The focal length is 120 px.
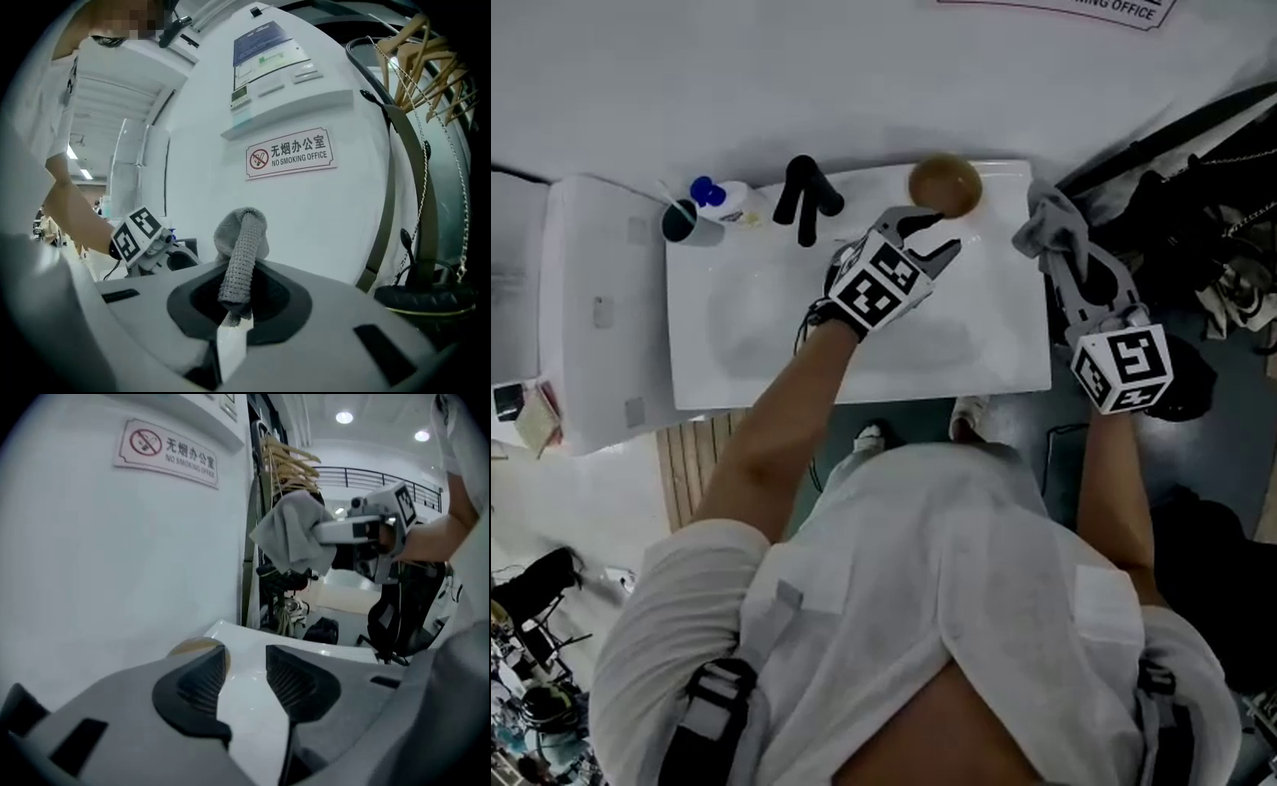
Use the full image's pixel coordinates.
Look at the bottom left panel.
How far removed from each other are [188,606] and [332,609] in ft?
6.347

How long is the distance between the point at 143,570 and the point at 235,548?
28.6 centimetres

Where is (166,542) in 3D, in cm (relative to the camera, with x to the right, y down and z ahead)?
(-14.6, -8.9, 20.2)

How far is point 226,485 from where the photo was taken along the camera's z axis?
0.300 meters

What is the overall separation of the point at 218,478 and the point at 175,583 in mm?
306

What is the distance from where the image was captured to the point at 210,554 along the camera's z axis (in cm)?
30.7

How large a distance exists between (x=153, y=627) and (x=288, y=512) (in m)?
0.285

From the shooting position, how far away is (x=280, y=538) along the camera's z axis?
0.143 metres

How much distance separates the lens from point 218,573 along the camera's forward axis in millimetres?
344

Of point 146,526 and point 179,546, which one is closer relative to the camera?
point 146,526

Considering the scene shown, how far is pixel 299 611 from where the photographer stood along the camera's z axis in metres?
1.186

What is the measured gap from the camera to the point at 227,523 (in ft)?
1.126

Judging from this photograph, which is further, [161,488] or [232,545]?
[232,545]

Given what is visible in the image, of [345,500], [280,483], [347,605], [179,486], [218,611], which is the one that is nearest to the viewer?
[179,486]

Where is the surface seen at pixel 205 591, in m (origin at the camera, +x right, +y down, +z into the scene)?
(-0.101, 0.003, 0.311)

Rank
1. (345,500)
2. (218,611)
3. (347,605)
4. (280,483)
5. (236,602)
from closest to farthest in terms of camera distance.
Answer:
(218,611) < (236,602) < (280,483) < (347,605) < (345,500)

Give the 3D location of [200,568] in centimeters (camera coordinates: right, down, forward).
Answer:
(-10.5, -5.2, 28.9)

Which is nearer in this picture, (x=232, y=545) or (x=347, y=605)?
(x=232, y=545)

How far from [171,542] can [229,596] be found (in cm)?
25.1

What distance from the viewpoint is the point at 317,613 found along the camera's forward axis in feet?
5.069

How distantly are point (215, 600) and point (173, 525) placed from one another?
0.729ft

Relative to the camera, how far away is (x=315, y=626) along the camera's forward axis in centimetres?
87.4

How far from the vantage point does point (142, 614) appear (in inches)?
7.02
